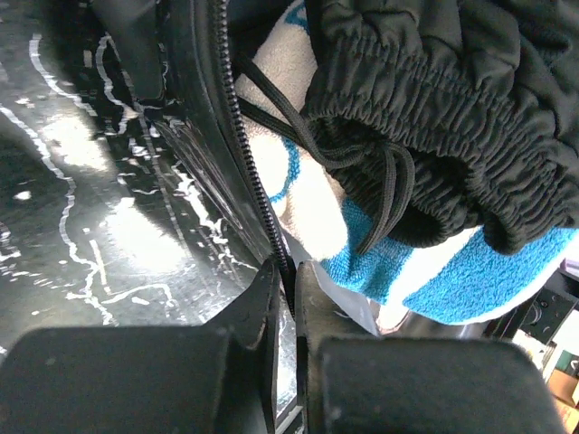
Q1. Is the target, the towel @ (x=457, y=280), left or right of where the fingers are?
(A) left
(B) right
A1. B

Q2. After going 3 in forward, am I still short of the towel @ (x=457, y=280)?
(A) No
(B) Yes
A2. A

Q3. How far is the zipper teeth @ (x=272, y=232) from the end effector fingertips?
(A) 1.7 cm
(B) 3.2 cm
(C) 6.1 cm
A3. B

